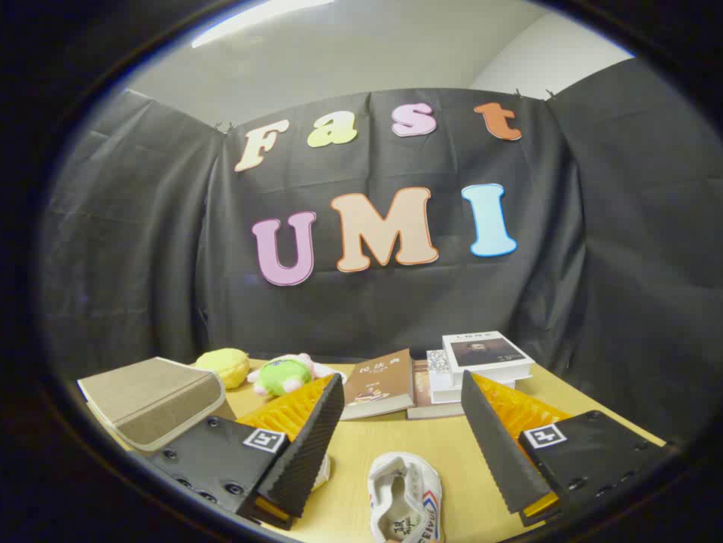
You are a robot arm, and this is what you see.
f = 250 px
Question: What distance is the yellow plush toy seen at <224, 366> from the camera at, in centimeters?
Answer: 56.6 centimeters.

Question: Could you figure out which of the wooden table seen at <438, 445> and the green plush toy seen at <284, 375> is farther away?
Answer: The green plush toy.

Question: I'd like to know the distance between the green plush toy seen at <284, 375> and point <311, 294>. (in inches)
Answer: 18.9 inches.

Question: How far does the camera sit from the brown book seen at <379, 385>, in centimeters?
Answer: 47.8 centimeters.

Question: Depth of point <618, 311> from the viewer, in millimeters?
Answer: 473 millimeters.

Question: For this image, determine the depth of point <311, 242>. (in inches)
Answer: 37.7 inches.

